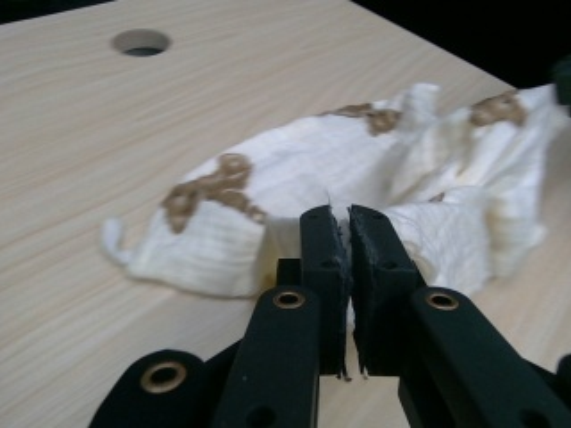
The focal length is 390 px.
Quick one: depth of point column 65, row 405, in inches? 6.6 in.
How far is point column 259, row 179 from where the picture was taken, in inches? 10.2 in.
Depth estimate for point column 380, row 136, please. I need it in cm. 30.1 cm.
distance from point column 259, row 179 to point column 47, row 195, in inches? 5.0 in.
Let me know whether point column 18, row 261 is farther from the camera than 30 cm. No.
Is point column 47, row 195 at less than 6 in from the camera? No.
